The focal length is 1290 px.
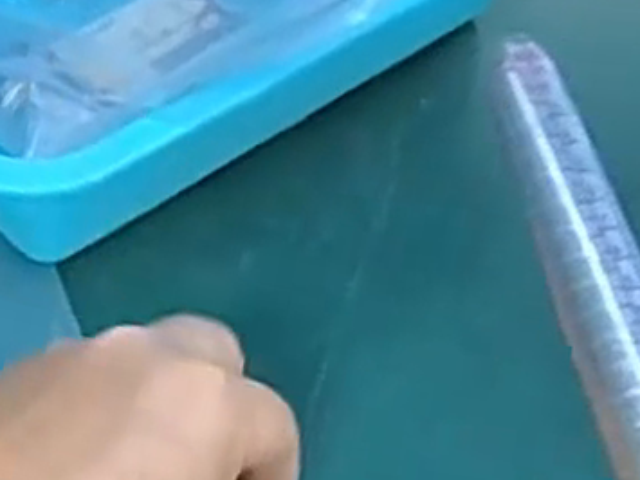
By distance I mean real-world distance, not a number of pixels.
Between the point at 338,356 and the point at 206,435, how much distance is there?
11.8cm

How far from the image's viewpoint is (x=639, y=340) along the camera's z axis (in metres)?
0.216

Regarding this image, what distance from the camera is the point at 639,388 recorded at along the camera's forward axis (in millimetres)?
213

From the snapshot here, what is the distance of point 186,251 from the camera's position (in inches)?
16.93

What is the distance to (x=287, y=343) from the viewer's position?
408mm

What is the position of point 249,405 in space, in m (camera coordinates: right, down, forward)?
(-0.017, 0.038, 0.304)

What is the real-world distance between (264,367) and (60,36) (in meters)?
0.161

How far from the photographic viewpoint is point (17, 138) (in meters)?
0.399

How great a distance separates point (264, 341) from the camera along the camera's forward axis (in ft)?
1.338

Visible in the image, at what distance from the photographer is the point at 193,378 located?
0.296 meters

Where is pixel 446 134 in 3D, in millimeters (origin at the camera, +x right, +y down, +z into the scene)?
(43, -37, 471)

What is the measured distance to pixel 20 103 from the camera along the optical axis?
0.421 meters

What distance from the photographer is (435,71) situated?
493 millimetres

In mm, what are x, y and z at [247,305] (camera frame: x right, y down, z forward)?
(-24, 21, 418)
